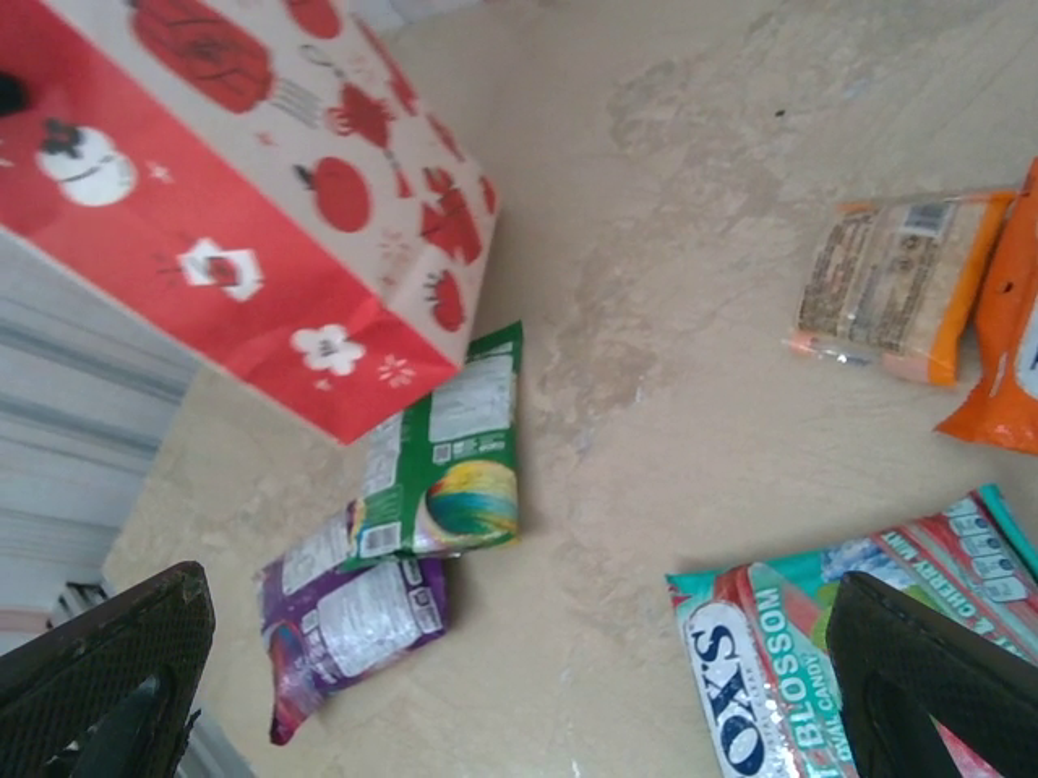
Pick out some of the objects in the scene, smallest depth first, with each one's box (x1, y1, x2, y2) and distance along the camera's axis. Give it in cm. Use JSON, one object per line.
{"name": "orange packet", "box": [937, 159, 1038, 454], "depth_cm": 25.3}
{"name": "teal detergent packet", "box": [667, 485, 1038, 778], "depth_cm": 26.8}
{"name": "red patterned paper bag", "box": [0, 0, 496, 442], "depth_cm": 29.2}
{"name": "clear orange snack packet", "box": [790, 190, 1017, 386], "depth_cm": 29.5}
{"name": "green packet", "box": [344, 323, 522, 571], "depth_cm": 40.9}
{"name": "purple packet", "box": [258, 507, 446, 746], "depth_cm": 41.1}

